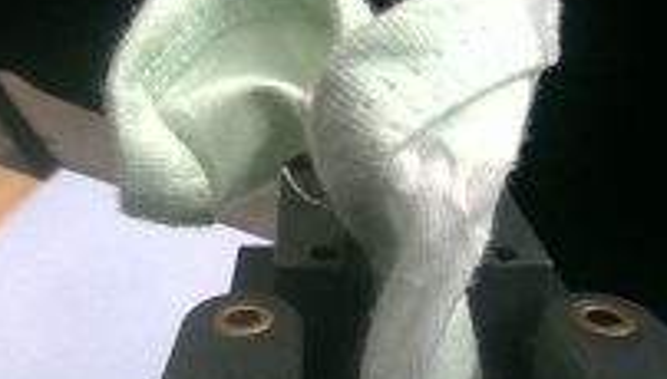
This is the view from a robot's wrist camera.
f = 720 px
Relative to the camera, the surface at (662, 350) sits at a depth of 2.8 inches.
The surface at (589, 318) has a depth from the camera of 3.0 inches.
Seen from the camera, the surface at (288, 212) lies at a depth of 3.7 inches.
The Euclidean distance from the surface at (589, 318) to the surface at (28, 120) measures 62.1 inches.
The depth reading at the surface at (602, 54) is 42.5 inches.
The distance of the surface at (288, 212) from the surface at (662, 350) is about 1.8 inches.
